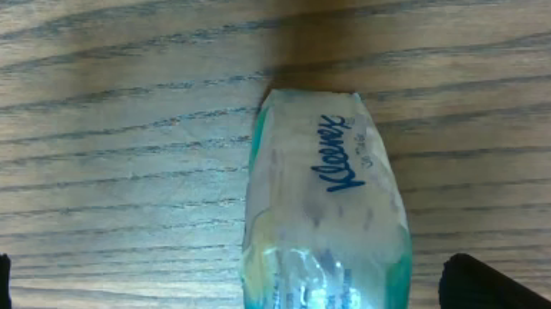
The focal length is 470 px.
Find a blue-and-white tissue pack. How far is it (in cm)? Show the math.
Position in the image: (328, 243)
Endpoints: (246, 228), (407, 228)
Size in the image = 407 - 246 = 161 px
Actual size ~ 2.6 cm
Distance = focal length * actual size / size in the image = 470 * 2.6 / 161 = 7.6 cm
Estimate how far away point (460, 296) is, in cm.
8.9
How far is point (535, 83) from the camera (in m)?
0.109
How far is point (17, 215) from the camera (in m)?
0.139
